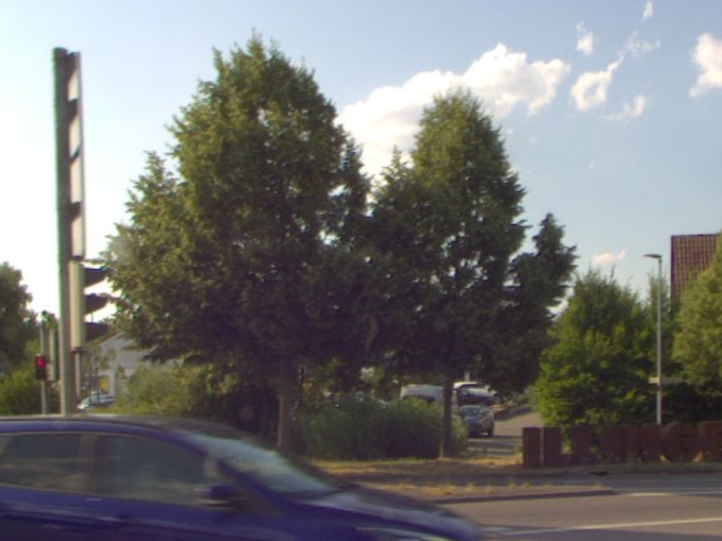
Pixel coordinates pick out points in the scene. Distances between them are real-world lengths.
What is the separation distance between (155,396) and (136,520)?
1112 inches

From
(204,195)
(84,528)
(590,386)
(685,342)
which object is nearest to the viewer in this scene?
(84,528)

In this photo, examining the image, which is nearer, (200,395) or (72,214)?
(72,214)

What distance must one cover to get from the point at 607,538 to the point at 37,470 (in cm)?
800

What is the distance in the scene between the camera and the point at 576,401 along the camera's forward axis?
119ft

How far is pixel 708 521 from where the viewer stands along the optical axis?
14959mm

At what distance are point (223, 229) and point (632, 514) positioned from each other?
11293 millimetres

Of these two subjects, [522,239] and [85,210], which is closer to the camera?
[85,210]

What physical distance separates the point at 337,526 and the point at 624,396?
3068 centimetres

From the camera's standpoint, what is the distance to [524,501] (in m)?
17.5

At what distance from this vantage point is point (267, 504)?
6396 millimetres

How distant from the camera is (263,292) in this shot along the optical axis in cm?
2385

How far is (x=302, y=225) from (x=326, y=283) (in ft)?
18.5

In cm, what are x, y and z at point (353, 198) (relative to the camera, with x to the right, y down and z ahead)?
(-19, -164, 2554)

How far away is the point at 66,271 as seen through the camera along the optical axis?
14.7m

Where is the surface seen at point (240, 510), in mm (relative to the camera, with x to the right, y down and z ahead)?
(-733, 1405, 6250)

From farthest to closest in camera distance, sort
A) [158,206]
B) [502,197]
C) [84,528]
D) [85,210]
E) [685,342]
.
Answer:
[685,342], [502,197], [158,206], [85,210], [84,528]

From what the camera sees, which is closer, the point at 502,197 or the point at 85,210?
the point at 85,210

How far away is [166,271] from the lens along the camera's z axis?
918 inches

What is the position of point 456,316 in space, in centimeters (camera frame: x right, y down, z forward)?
(226, 107, 2494)

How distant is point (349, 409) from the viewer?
32.5 m

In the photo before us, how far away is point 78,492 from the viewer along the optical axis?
22.4 feet

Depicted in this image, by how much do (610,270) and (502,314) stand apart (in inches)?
548
